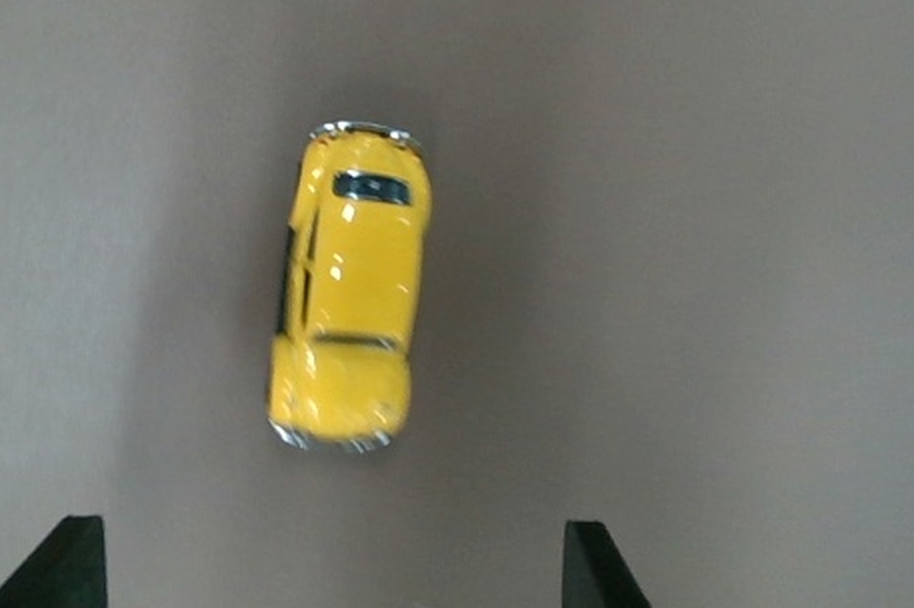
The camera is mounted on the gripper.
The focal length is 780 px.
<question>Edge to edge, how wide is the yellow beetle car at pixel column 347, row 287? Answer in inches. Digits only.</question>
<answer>1.7</answer>
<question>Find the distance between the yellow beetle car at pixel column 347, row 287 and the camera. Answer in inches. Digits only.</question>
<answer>9.4</answer>
